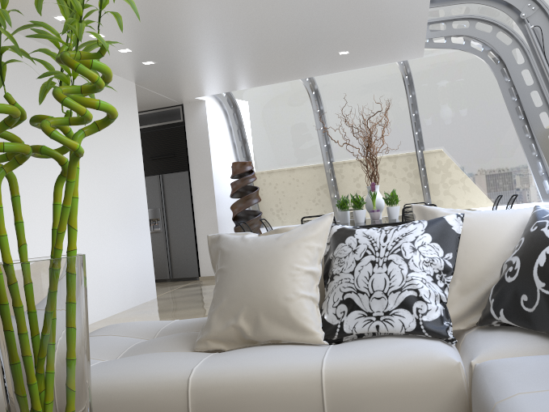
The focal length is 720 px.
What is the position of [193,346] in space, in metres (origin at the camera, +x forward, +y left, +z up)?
(2.95, 0.33, -0.58)

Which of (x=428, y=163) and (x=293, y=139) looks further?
(x=293, y=139)

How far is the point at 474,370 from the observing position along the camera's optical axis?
2.21 meters

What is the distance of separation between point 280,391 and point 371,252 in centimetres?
67

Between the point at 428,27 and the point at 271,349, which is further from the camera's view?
the point at 428,27

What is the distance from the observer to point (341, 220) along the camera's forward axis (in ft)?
29.7

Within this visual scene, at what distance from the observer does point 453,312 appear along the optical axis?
2.71 meters

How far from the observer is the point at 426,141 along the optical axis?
1139 cm

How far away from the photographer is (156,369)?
2545mm

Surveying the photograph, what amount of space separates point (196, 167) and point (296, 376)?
9.58 meters

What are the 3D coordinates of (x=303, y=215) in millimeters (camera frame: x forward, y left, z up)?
(12550, -511, -170)

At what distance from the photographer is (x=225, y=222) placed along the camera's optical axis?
38.9 feet

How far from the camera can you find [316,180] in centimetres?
1224

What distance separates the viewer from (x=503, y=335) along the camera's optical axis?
243 centimetres

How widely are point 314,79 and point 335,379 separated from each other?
962 cm

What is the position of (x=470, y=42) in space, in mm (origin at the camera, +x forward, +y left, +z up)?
(10232, -2810, 2345)

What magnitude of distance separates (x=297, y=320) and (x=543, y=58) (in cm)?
584

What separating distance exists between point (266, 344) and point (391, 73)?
8.92 meters

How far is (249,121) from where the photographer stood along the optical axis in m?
12.4

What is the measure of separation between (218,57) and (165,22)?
5.72 ft

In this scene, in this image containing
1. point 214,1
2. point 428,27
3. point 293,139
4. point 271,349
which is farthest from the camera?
point 293,139

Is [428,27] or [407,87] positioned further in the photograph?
[407,87]

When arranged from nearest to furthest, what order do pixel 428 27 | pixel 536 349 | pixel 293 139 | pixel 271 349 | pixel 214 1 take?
1. pixel 536 349
2. pixel 271 349
3. pixel 214 1
4. pixel 428 27
5. pixel 293 139
